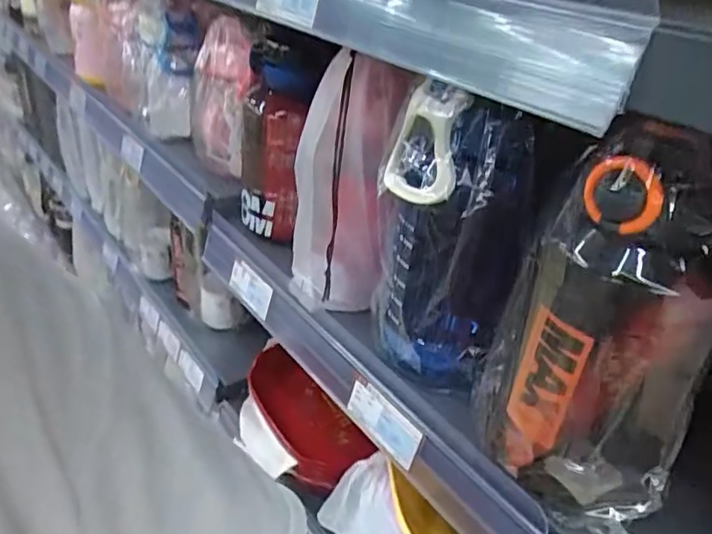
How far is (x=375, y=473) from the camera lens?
1.768ft

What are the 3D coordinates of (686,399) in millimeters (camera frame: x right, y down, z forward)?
(170, 68, 296)

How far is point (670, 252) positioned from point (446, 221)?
13.4cm

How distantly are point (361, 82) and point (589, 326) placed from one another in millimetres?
230

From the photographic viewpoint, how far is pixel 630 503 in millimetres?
326

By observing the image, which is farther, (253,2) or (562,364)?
(253,2)

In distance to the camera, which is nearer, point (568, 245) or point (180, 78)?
point (568, 245)

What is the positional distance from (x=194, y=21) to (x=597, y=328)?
0.628 m

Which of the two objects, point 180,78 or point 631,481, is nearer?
point 631,481

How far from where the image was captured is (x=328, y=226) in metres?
0.480

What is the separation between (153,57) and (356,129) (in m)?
0.409

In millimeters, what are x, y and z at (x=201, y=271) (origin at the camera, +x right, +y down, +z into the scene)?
(-224, 6, 837)

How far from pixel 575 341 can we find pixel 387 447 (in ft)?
0.631

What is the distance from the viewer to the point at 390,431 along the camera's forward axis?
431 mm

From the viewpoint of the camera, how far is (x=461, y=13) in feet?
1.011

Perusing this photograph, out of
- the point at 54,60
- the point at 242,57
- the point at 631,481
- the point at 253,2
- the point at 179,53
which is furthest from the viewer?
the point at 54,60

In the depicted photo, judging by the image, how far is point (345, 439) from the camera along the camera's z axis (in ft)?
2.280

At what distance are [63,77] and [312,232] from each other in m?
0.759

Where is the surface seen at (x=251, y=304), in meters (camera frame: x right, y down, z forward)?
(-0.102, 0.036, 0.561)

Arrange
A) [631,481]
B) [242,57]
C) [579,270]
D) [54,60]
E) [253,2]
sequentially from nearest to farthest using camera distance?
[579,270] < [631,481] < [253,2] < [242,57] < [54,60]

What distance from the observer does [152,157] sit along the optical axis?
0.722 meters

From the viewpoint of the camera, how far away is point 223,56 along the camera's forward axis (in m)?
0.608

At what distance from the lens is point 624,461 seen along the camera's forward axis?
320mm
